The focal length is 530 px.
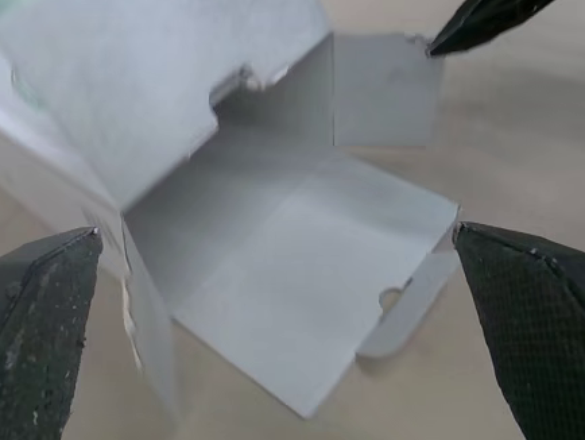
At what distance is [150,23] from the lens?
0.205m

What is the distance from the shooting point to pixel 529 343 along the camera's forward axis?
8.1 centimetres

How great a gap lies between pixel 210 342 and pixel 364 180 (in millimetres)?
129

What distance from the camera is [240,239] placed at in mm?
288

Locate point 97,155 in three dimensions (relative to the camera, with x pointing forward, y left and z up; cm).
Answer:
(19.1, 7.2, 2.4)

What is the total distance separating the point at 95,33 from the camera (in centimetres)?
19.2

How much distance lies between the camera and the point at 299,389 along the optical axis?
23.0cm

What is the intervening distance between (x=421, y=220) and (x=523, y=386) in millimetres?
209

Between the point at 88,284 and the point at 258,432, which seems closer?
the point at 88,284

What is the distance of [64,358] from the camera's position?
7.8 cm

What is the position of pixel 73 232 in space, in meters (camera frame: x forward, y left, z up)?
(0.090, 0.038, -0.002)

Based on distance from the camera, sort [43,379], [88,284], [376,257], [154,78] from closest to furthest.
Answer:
[43,379], [88,284], [154,78], [376,257]

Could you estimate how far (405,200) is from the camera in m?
0.297

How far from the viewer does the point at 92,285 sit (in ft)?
0.304

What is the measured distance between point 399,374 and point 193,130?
0.136m

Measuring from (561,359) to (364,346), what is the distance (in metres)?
0.173

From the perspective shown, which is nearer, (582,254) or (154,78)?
(582,254)
